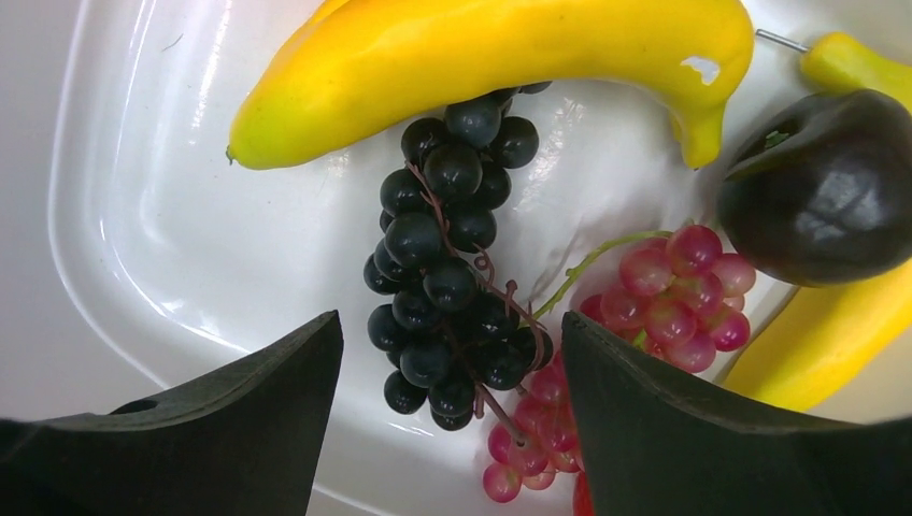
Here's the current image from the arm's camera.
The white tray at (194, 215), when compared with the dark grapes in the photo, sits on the left.
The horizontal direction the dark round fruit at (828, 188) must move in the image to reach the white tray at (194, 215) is left.
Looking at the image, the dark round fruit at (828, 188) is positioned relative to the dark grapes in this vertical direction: up.
